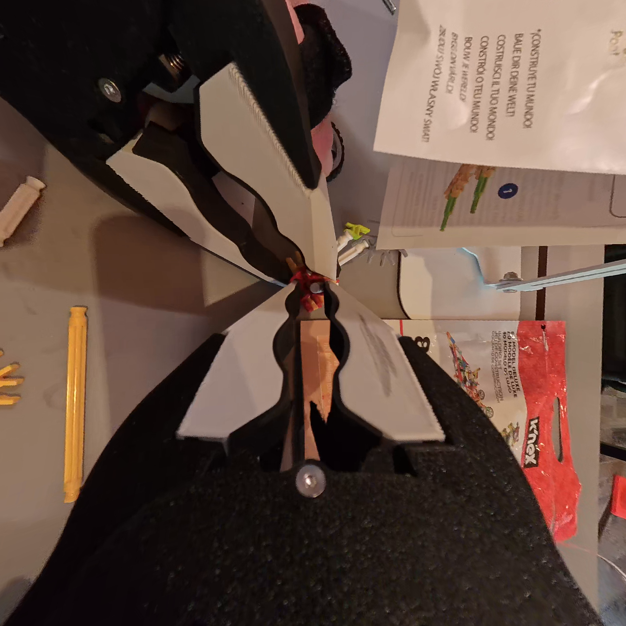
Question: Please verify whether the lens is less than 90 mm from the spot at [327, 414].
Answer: No.

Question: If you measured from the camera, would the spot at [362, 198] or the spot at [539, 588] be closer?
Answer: spot at [539, 588]

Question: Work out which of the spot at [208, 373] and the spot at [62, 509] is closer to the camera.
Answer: spot at [208, 373]

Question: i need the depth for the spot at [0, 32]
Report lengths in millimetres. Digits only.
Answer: 66

